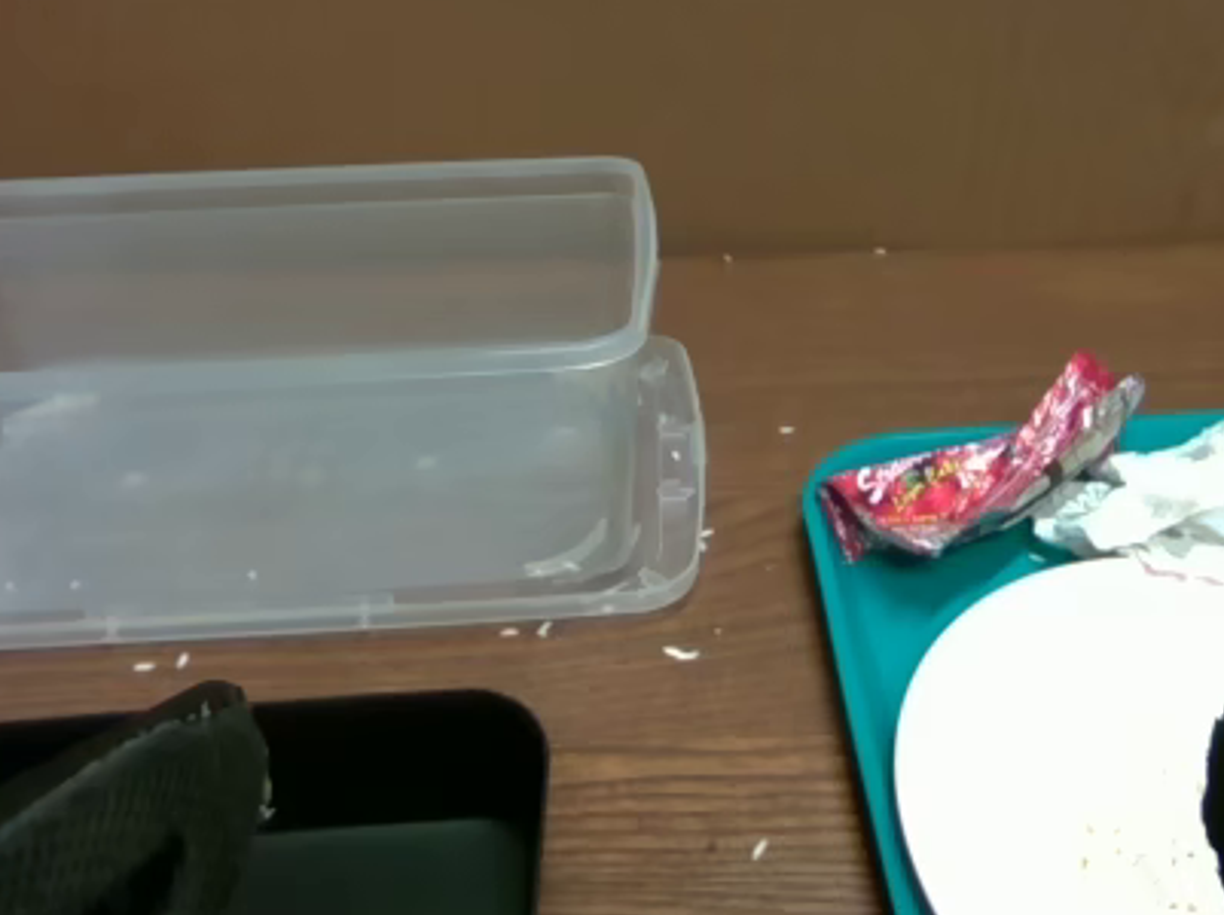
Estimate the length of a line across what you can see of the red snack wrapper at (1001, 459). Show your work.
Actual span ≈ 13.3 cm
Edge pixels: (840, 540), (1141, 390)
Apparent span = √((1141 − 840)² + (540 − 390)²) = 336 px
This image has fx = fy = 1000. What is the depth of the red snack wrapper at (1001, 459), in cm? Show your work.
Depth = focal length × actual span ÷ apparent span = 1000 × 13.3 ÷ 336 = 39.6 cm
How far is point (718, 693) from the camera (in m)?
0.32
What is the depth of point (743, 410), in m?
0.46
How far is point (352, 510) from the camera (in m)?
0.39
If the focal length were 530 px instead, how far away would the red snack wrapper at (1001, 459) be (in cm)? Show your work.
Depth = focal length × actual span ÷ apparent span = 530 × 13.3 ÷ 336 = 21.0 cm
